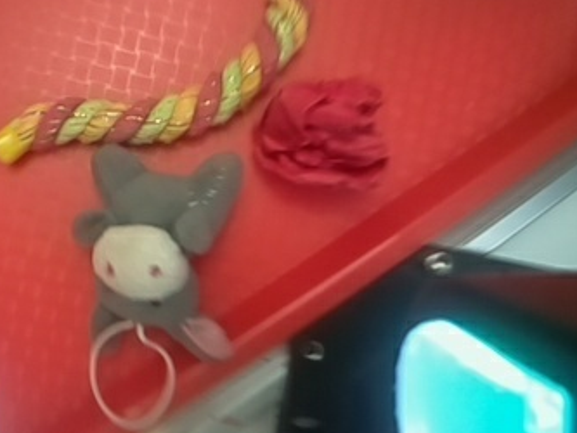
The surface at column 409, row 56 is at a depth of 246 mm.
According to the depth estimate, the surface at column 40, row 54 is 212 mm from the camera.
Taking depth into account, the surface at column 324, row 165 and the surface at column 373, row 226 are 40 mm apart.
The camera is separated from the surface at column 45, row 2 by 212 mm.
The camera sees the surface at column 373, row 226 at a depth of 238 mm.
